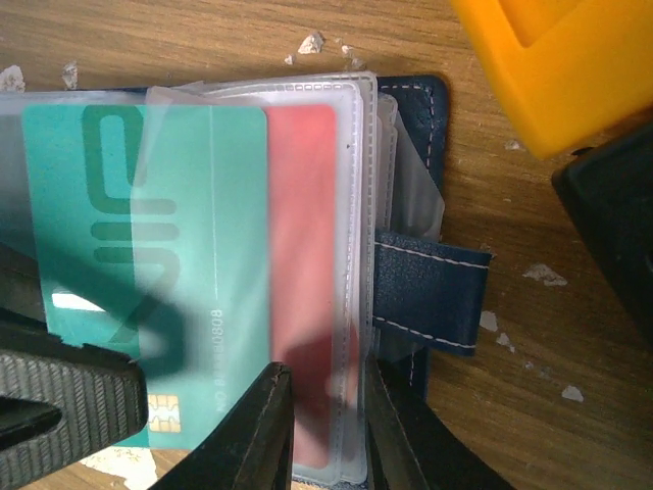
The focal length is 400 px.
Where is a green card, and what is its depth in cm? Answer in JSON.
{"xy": [148, 196], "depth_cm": 8.9}
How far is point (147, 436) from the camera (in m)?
0.104
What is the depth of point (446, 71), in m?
0.093
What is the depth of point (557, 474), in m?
0.088
